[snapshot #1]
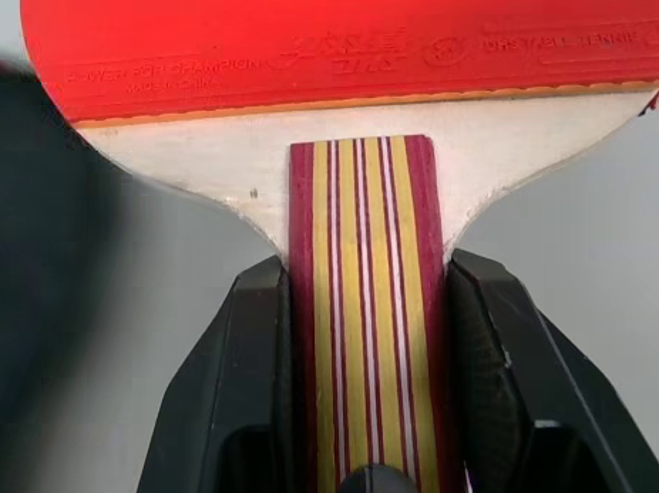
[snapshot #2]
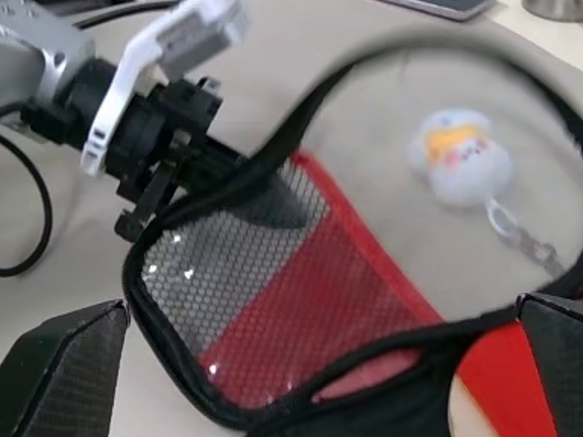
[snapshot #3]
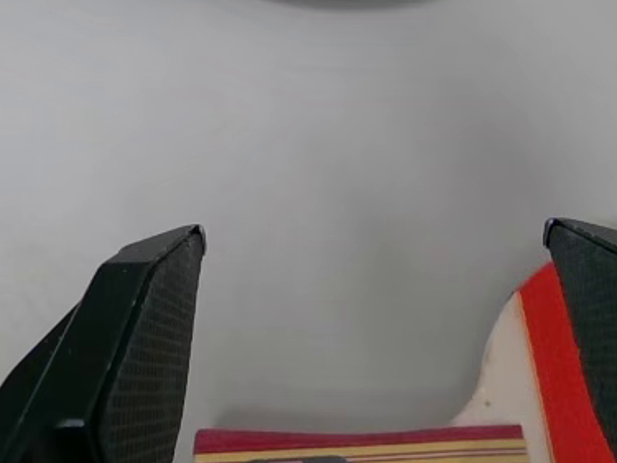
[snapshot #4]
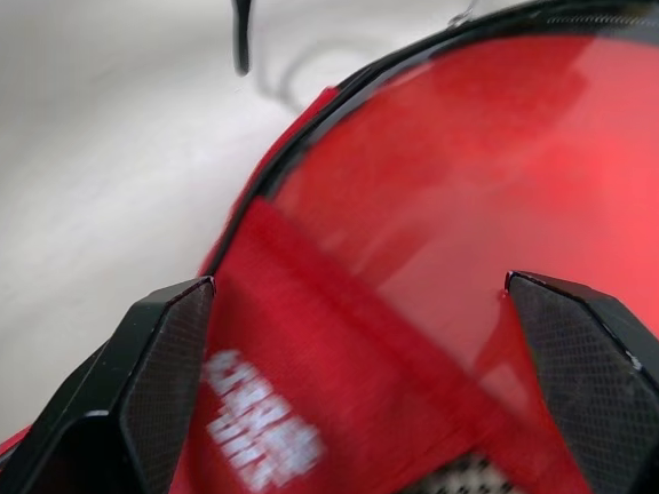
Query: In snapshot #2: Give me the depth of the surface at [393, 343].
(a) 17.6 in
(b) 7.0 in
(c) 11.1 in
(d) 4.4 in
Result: c
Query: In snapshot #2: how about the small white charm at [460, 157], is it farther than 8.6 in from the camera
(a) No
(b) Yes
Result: b
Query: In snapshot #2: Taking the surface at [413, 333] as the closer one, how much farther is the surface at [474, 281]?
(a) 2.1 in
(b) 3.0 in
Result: a
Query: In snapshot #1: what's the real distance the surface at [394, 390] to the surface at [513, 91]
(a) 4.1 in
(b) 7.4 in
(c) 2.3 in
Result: c
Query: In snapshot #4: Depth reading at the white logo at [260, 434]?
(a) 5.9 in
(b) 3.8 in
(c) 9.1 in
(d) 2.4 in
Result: b
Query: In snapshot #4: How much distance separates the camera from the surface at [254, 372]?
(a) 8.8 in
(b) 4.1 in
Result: b
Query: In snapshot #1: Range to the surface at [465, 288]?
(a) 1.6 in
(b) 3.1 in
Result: b
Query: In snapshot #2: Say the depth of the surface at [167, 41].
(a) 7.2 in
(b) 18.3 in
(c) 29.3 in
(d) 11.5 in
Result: d
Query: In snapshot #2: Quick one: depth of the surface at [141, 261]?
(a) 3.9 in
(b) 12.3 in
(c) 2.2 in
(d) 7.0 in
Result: b
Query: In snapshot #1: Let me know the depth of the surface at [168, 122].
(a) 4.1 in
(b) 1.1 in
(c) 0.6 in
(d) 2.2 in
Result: a
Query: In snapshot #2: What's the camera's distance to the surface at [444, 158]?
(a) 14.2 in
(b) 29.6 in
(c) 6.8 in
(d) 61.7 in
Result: a
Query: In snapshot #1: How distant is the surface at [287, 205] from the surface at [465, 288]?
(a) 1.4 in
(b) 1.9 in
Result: a
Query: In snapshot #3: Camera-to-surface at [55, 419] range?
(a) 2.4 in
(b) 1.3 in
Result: a
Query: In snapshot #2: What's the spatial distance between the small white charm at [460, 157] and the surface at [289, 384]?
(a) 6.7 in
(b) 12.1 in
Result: a
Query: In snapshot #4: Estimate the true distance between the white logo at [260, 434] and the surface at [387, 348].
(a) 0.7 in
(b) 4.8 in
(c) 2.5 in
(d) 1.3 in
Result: d
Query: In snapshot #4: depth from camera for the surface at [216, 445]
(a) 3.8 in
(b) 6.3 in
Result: a
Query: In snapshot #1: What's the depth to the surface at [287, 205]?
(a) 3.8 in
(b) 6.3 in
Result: a
